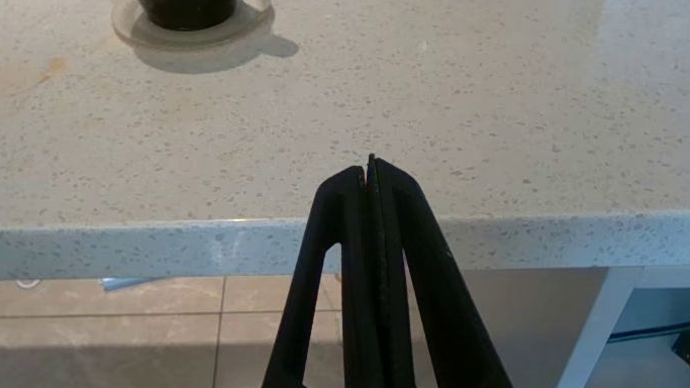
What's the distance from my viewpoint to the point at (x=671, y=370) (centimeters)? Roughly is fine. 68 centimeters
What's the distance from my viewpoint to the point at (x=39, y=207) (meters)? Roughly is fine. 0.30 meters
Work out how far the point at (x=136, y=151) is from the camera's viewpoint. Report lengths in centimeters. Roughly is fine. 33 centimeters
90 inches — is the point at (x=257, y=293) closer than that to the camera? yes
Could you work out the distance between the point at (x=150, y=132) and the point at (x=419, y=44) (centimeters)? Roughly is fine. 17 centimeters
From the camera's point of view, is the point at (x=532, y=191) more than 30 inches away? no
